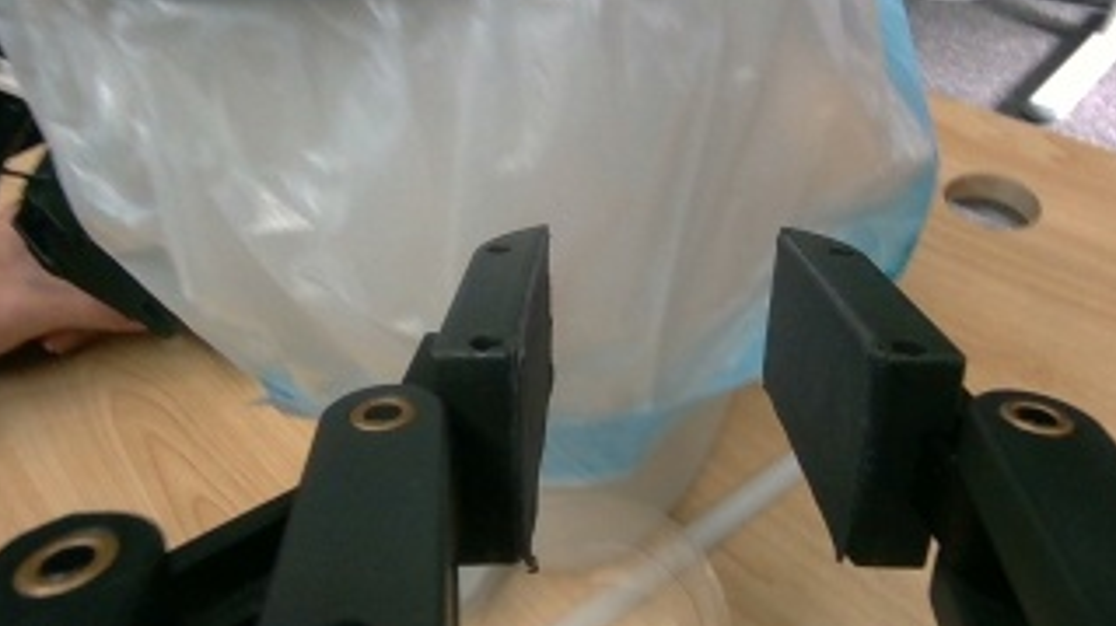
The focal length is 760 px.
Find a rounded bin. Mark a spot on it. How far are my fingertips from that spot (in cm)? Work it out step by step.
Where the fingertips would meet: at (646, 316), depth ≈ 11.2 cm
Rounded bin: at (425, 138), depth ≈ 12.9 cm
Forward = object depth - fingertip depth = 12.9 - 11.2 = 1.7 cm
Right of the fingertips ≈ -3.6 cm
Down from the fingertips ≈ -2.9 cm
Straight-line distance = √(forward² + right² + down²) = √(1.7² + (-3.6)² + (-2.9)²) = 4.9 cm
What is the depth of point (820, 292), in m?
0.090
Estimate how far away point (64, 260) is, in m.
0.329
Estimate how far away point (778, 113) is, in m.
0.162
